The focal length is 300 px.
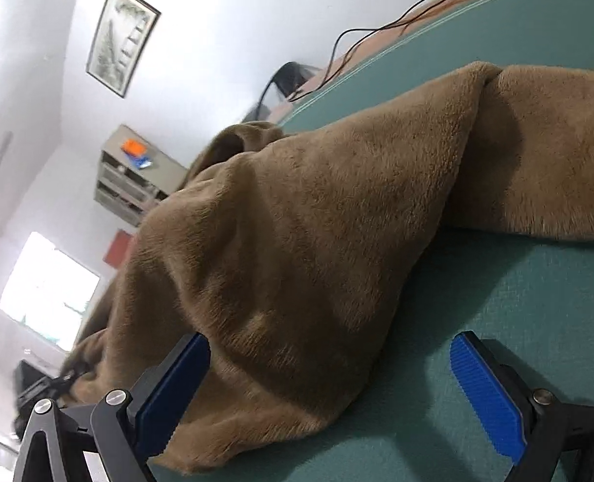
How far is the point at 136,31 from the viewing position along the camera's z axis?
73.98 inches

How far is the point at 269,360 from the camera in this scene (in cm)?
12.7

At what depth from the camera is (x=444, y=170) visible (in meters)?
0.110

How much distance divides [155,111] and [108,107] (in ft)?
2.449

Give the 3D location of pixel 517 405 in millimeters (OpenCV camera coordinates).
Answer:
(59, 46, 57)

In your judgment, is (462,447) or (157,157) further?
(157,157)

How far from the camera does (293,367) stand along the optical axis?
12.8cm

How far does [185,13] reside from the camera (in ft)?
5.594

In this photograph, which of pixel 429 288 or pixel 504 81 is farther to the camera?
pixel 429 288

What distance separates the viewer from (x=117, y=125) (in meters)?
2.966

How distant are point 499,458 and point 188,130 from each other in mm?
3230

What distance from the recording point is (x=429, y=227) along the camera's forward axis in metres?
0.119

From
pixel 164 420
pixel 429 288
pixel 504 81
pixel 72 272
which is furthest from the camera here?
pixel 72 272

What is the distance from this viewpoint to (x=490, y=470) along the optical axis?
69 mm

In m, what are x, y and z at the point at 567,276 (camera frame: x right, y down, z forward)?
(0.110, 0.014, 0.086)

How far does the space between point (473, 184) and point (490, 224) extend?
0.069 feet

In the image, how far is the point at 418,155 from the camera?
115mm

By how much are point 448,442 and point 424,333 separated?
0.055 m

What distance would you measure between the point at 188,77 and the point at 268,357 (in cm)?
275.2

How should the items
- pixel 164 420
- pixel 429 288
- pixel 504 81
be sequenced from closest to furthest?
pixel 164 420 < pixel 504 81 < pixel 429 288

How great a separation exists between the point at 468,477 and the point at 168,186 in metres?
3.557

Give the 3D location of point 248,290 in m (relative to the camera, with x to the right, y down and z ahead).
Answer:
(-0.022, 0.022, 0.133)

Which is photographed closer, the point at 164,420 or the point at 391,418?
the point at 164,420
